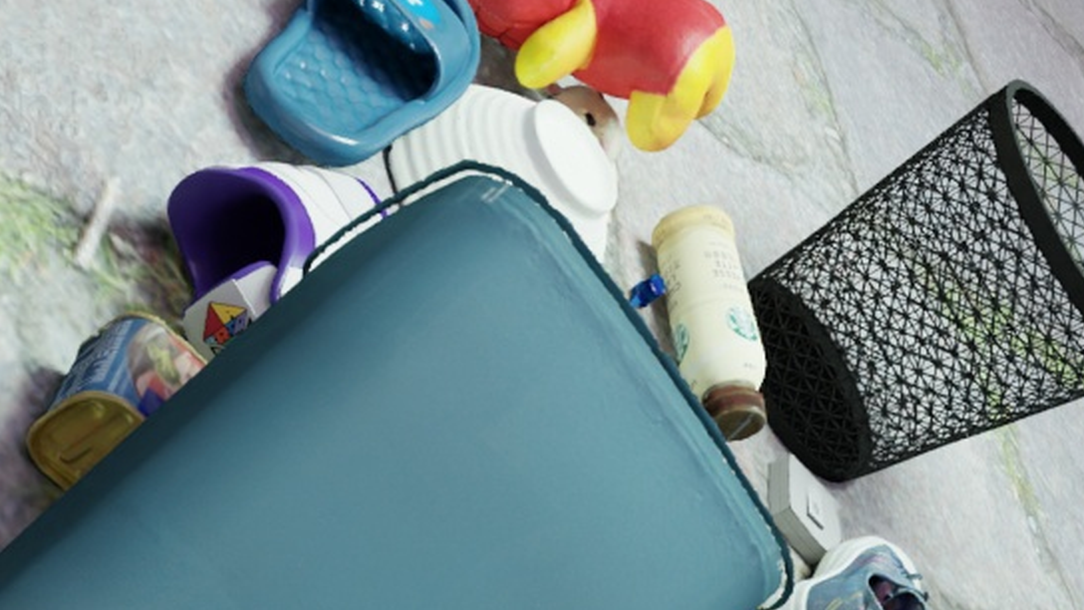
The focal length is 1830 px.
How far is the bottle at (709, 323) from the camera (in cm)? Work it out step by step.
Endpoints: (682, 207), (742, 440)
Physical span ≈ 15.8 cm
Span in the image = sqrt((742 - 682)^2 + (440 - 207)^2) = 241 px
Depth = focal length * physical span / span in the image = 1830 * 15.8 / 241 = 120.0 cm
